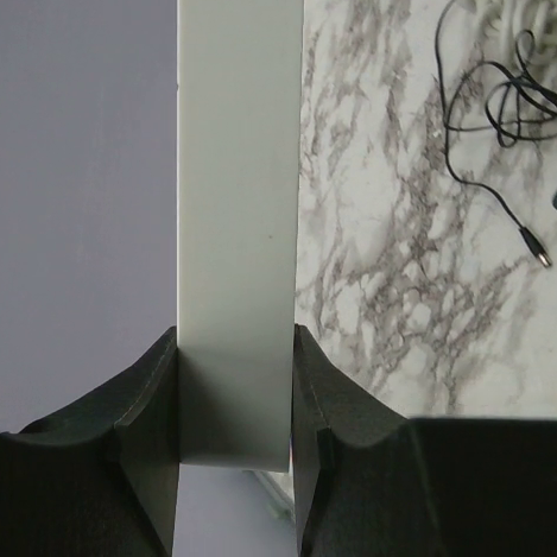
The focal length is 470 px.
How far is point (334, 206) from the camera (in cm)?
55.3
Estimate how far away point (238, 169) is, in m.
0.121
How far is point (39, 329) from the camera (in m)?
0.613
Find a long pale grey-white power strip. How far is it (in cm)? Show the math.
Location: (240, 33)
Opposite edges: (178, 228), (296, 229)
Apparent size = sqrt((296 - 178)^2 + (229 - 228)^2) = 118 px
True size ≈ 3.1 cm
Distance from the camera = focal length * true size / apparent size = 470 * 3.1 / 118 = 12.3 cm
